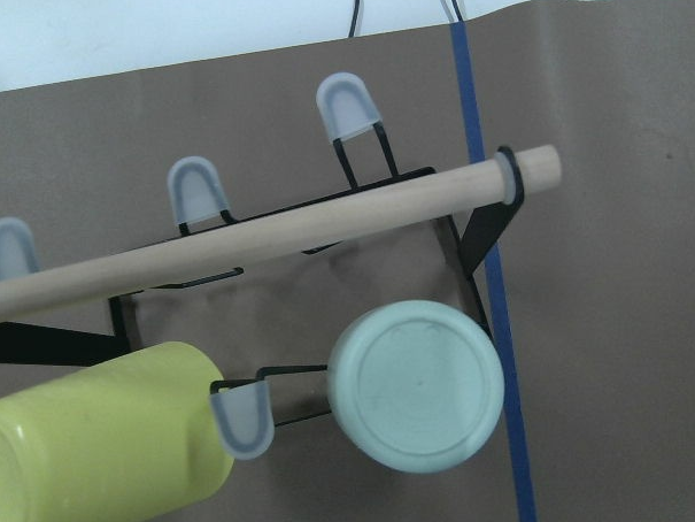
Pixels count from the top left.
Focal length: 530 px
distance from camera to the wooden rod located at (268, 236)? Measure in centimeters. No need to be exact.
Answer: 17
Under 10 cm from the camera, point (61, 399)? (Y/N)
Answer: N
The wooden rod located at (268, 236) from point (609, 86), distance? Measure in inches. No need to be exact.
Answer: 11
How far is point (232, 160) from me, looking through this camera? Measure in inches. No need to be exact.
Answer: 15
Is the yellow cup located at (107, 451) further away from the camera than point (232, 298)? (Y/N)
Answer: N
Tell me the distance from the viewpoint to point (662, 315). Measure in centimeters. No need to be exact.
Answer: 32
